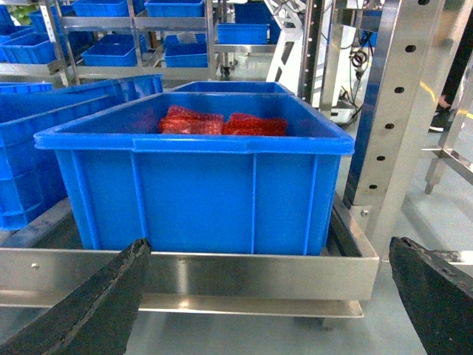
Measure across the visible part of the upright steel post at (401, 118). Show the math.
True span ≈ 9.6 cm
Endpoints: (363, 105), (427, 128)
Span in the image = √((427 − 363)² + (128 − 105)²) = 68 px
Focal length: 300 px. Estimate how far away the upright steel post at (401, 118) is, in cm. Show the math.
Distance = focal length × true span / span in the image = 300 × 9.6 / 68 = 42.4 cm
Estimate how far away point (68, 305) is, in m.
0.07
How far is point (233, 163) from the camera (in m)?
0.33
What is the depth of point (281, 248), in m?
0.38
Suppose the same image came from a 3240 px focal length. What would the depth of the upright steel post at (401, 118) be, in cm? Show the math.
Distance = focal length × true span / span in the image = 3240 × 9.6 / 68 = 457.4 cm
